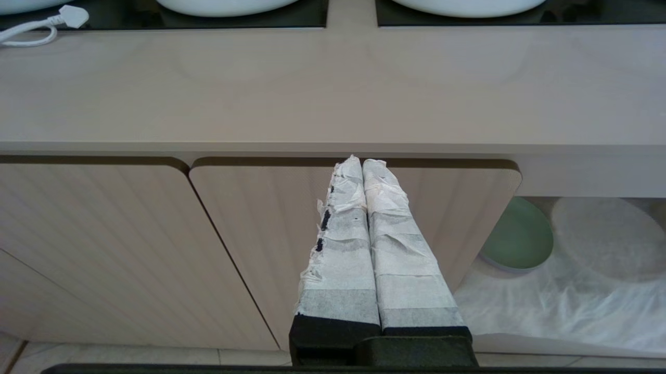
(1) Looking at this photo, what's the depth of the cabinet door located at 260,244 in centimetres?
Solution: Approximately 53.9 centimetres.
(2) Looking at this photo, is pixel 298,203 or the shelf cloth located at 561,302 farther from where the picture was taken?
Solution: The more distant is the shelf cloth located at 561,302.
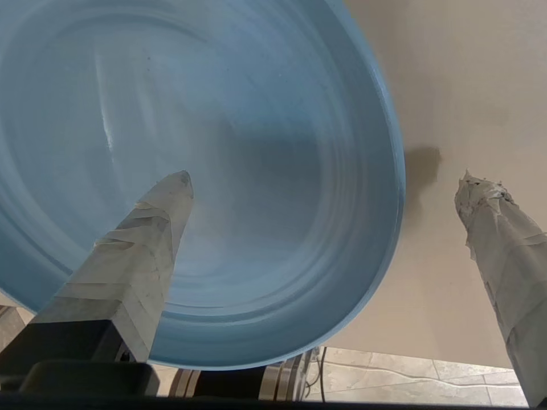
(3) Looking at this photo, what's the depth of the counter located at 530,85 in centimetres?
Solution: Approximately 10.5 centimetres.
(4) Looking at this photo, is pixel 187,201 or pixel 63,37 farther from where the picture was taken?
Solution: The more distant is pixel 63,37.
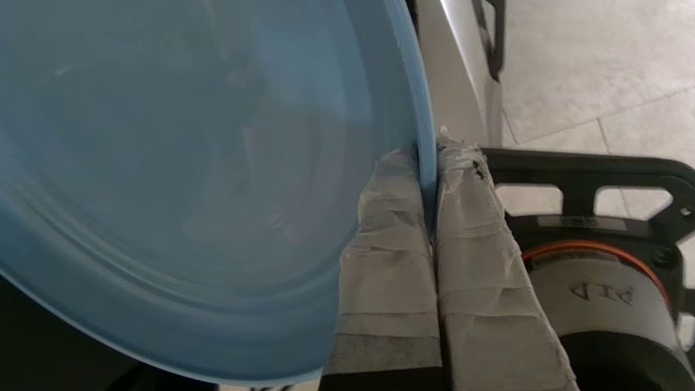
(5) Looking at this photo, what's the depth of the plate located at 120,118 in centimetres?
Solution: Approximately 19.8 centimetres.
(6) Looking at this photo, is pixel 584,131 or pixel 44,6 farther from where the picture was taken?
Solution: The more distant is pixel 584,131.
